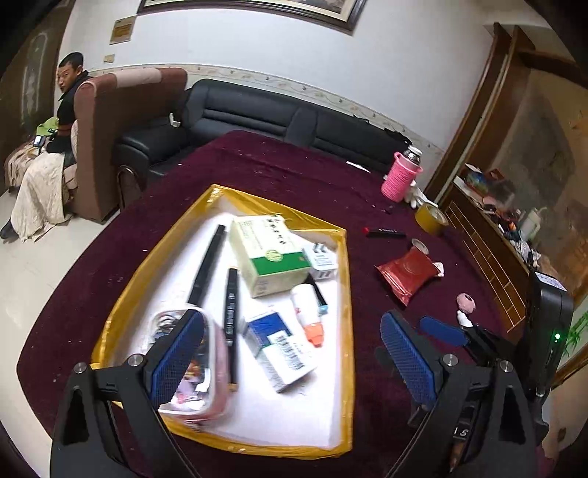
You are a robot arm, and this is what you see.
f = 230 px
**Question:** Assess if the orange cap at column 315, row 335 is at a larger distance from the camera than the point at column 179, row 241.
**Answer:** nope

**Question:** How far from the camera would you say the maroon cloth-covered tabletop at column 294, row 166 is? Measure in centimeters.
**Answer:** 60 centimeters

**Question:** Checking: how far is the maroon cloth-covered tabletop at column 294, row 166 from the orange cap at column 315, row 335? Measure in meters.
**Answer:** 0.49 meters

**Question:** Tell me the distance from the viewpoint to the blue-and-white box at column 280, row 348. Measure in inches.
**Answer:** 7 inches

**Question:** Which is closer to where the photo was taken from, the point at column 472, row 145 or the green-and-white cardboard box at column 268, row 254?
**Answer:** the green-and-white cardboard box at column 268, row 254

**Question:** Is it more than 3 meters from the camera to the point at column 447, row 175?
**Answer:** nope

